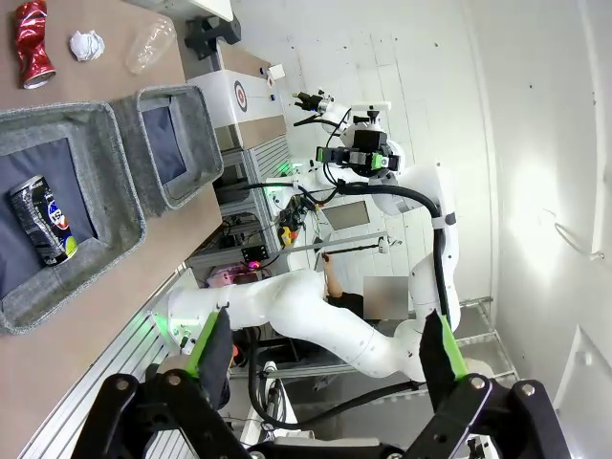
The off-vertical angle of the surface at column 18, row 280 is 87°.
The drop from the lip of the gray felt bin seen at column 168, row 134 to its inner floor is 0.082 m.
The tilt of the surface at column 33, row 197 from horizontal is 5°.
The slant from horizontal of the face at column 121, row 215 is 89°.
